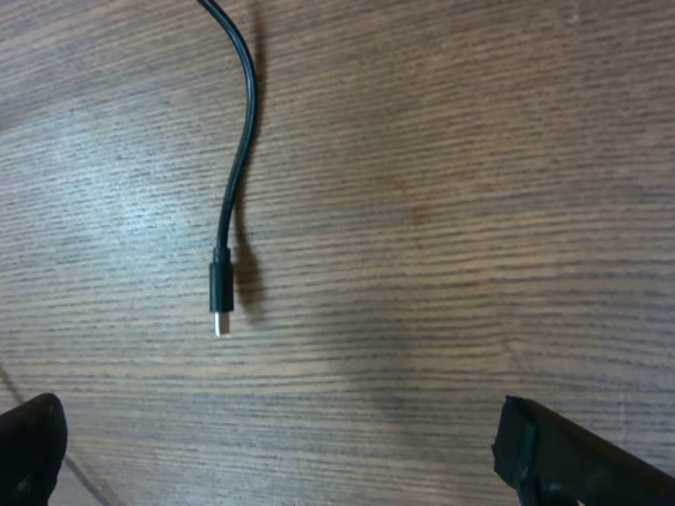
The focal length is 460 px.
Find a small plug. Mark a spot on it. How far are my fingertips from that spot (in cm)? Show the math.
Where the fingertips would meet: at (286, 419), depth ≈ 9.5 cm
Small plug: at (222, 267), depth ≈ 14.8 cm
Forward = object depth − fingertip depth = 14.8 − 9.5 = 5.3 cm
Right of the fingertips ≈ -2.1 cm
Down from the fingertips ≈ -3.0 cm
Straight-line distance = √(forward² + right² + down²) = √(5.3² + (-2.1)² + (-3.0)²) = 6.4 cm
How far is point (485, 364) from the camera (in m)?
0.131
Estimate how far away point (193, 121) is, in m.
0.152
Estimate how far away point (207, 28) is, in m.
0.148
